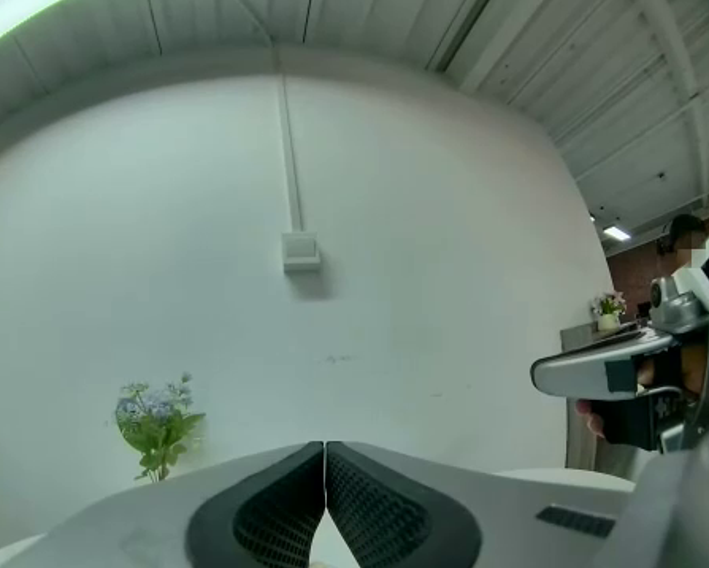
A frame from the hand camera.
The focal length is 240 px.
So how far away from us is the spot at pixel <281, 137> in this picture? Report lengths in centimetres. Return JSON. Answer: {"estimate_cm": 69.0}
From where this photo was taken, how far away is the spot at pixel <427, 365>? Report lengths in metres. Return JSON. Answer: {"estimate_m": 0.591}
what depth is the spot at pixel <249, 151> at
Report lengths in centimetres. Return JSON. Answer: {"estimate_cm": 64.0}
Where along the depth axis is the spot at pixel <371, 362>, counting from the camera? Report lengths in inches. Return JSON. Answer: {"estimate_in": 21.6}
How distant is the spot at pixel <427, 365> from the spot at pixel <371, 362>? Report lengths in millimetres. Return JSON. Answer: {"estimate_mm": 156}
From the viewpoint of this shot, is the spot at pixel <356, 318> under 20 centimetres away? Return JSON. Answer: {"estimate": false}
